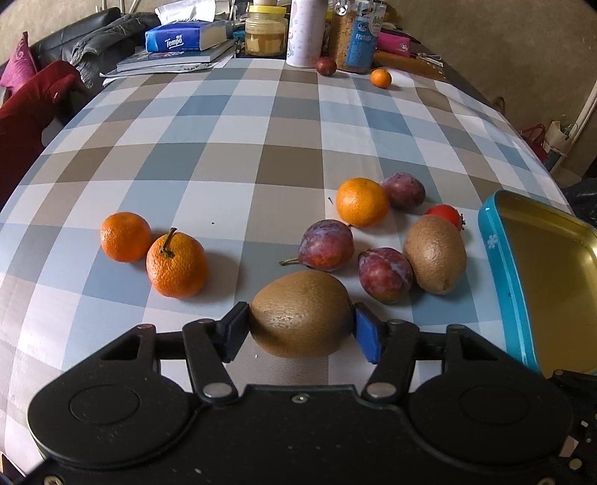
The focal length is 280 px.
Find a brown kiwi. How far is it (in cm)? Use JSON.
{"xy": [301, 313], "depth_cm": 12.8}
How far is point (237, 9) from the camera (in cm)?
57.5
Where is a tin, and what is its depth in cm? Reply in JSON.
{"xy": [500, 262], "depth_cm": 19.9}
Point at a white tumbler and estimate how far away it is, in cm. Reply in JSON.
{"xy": [306, 34], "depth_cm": 39.7}
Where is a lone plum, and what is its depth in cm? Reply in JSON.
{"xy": [325, 66], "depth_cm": 41.6}
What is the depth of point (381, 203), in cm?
20.9
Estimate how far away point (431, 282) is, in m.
0.174
